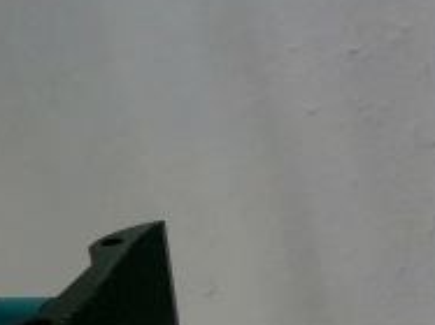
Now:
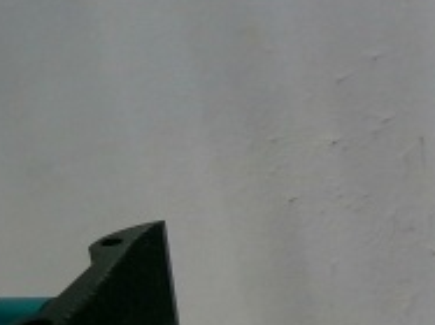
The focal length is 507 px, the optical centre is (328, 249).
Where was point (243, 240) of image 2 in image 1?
[263, 154]
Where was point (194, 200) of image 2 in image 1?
[213, 112]
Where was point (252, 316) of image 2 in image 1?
[273, 235]
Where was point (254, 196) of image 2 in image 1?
[274, 107]
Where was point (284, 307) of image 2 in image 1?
[305, 226]
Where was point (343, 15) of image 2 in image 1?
out of view
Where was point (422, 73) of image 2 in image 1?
out of view
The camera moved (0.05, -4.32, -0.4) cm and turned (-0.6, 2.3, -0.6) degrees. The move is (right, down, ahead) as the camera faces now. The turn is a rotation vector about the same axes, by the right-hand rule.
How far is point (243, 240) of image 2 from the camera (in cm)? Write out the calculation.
Match in image 1: (263, 154)
Lens distortion: small
With the camera's turn undone = (263, 154) rotated by (0.6, -2.3, 0.6) degrees = (243, 147)
Disparity in y = 147 - 240 = -93 px
Pixels from centre = 147 - 249 = -102 px
Depth = (focal length · move down - pixels from centre · move ahead) / disparity = (507 · (-4.32) - (-102) · (-0.4)) / (-93) = (-2190.24 - 40.8) / (-93) = -2231.04 / (-93) = 24.0 cm
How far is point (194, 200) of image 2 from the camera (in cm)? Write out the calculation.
Match in image 1: (213, 112)
Lens distortion: small
With the camera's turn undone = (213, 112) rotated by (0.6, -2.3, 0.6) degrees = (193, 104)
Disparity in y = 104 - 200 = -96 px
Pixels from centre = 104 - 249 = -145 px
Depth = (focal length · move down - pixels from centre · move ahead) / disparity = (507 · (-4.32) - (-145) · (-0.4)) / (-96) = (-2190.24 - 58) / (-96) = -2248.24 / (-96) = 23.4 cm
